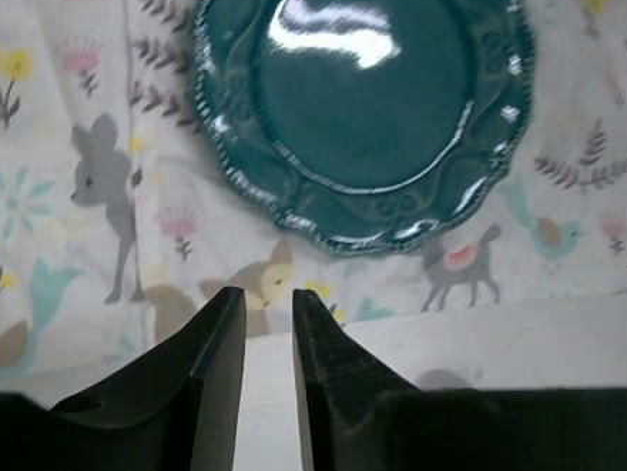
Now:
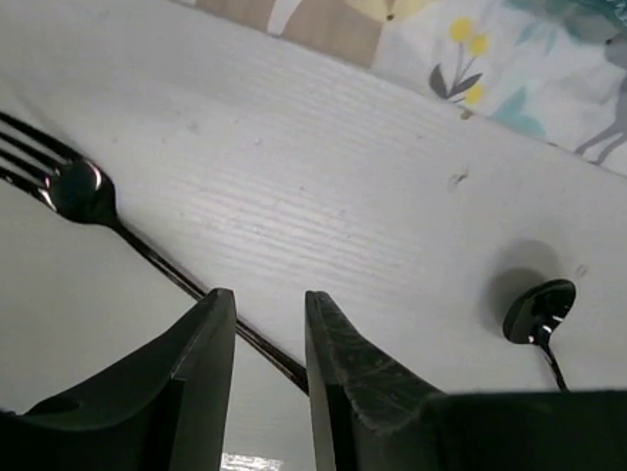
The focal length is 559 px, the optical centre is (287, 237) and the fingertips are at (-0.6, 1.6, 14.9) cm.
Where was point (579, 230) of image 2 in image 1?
[459, 349]
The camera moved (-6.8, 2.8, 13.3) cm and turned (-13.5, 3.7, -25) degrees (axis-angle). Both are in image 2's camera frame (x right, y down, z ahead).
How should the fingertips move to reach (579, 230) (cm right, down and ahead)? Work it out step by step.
In image 1: (459, 349)
Lens distortion: small
Corrected for the turn = (459, 349) rotated by (13.5, -3.7, 25) degrees = (384, 271)
Shift in x = 384 - 579 = -195 px
Pixels from centre = 384 - 287 = 97 px
Depth = (focal length * move right - pixels from centre * move ahead) / shift = (559 * (-6.8) - 97 * 13.3) / (-195) = (-3801.2 - 1290.1) / (-195) = -5091.3 / (-195) = 26.1 cm
Right of the camera = (x - centre x) * depth / focal length = (579 - 287) * 26.1 / 559 = 13.6 cm
Down from the camera = (y - centre y) * depth / focal length = (230 - 237) * 26.1 / 559 = -0.3 cm
From the fingertips = (right, down, depth) - fingertips = (13.6, -0.3, 26.1) - (-0.6, 1.6, 14.9) = (14.2, -1.9, 11.2) cm
Would closing now pinch that exact spot? no
